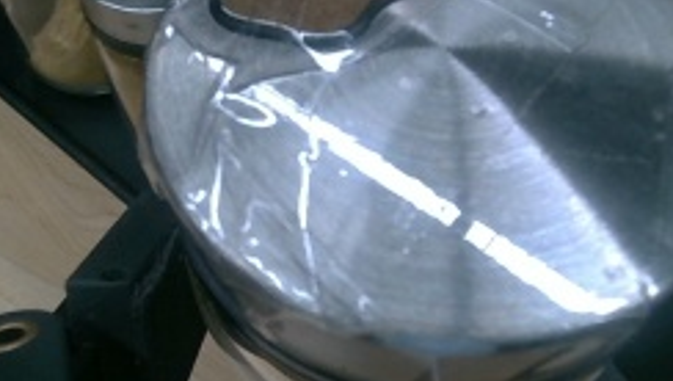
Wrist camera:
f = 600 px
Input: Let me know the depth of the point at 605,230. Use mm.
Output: Looks like 62 mm.
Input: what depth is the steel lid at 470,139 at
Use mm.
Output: It's about 66 mm away.
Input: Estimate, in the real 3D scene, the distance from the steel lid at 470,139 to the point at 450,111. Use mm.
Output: About 4 mm apart.
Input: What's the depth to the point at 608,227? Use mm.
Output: The camera is 62 mm from the point at 608,227.
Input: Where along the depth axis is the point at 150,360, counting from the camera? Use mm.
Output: Maybe 76 mm.
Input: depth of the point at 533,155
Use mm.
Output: It's roughly 66 mm from the lens.
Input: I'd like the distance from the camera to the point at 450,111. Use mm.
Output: Close to 67 mm.
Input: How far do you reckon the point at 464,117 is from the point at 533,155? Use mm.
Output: Roughly 9 mm.
